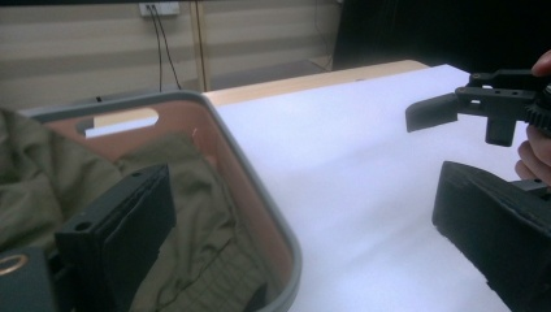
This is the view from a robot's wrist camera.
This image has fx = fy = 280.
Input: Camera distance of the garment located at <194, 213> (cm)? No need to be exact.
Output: about 25 centimetres
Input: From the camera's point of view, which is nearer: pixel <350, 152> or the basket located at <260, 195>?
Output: the basket located at <260, 195>
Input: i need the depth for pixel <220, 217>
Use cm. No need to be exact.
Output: about 24 centimetres
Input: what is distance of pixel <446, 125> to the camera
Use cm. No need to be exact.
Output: about 48 centimetres
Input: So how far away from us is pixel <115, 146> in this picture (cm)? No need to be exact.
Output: about 32 centimetres
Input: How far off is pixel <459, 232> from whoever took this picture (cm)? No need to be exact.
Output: about 8 centimetres
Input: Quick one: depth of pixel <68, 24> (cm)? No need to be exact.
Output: about 113 centimetres
